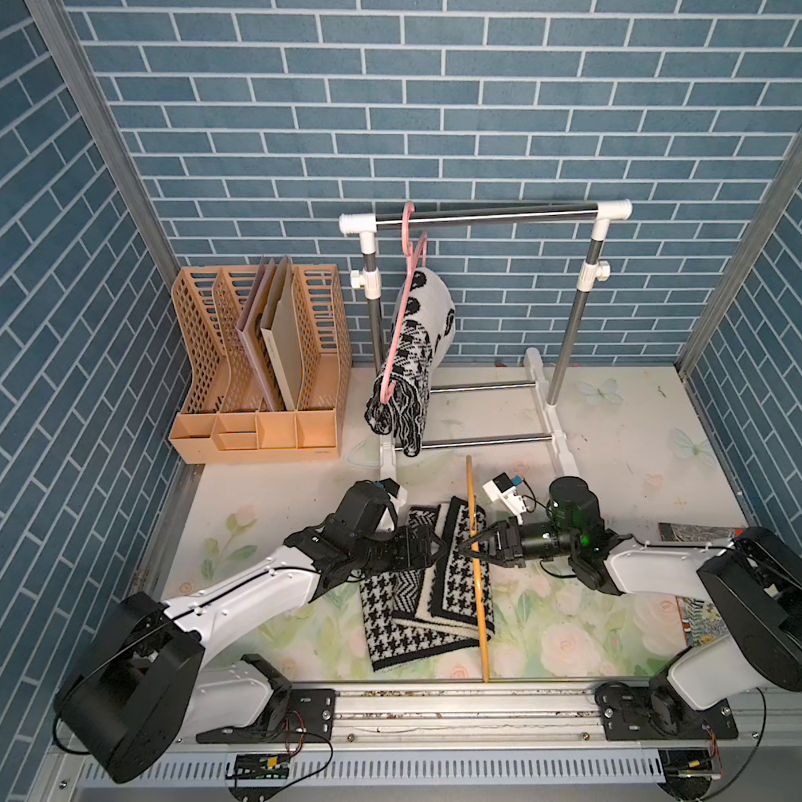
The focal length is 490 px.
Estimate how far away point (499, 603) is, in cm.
85.9
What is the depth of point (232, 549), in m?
0.917
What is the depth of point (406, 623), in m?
0.811
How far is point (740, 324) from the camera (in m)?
1.068
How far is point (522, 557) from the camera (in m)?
0.735
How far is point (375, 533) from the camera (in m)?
0.711
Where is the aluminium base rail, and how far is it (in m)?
(787, 746), 0.744 m
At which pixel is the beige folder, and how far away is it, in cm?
(281, 337), 89.4 cm
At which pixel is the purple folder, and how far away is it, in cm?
(258, 349), 91.9 cm
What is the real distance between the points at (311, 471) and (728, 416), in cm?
93.1
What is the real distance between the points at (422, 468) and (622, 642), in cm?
48.5
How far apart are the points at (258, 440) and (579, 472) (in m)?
0.658
